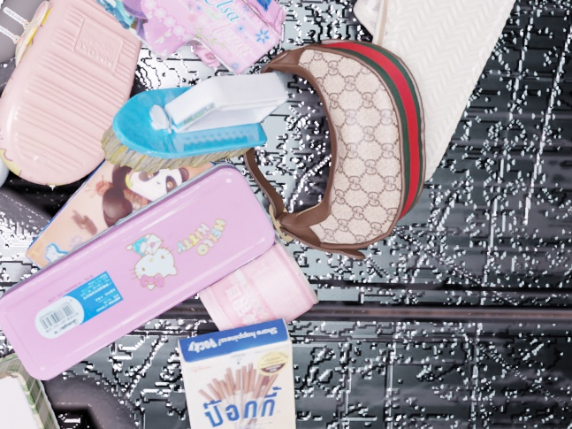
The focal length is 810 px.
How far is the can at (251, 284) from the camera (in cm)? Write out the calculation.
Edge pixels: (215, 326), (301, 270)
Real size ≈ 8.0 cm
Apparent size = sqrt((301 - 215)^2 + (326 - 270)^2) = 103 px
Depth = focal length * real size / apparent size = 810 * 8.0 / 103 = 62.9 cm
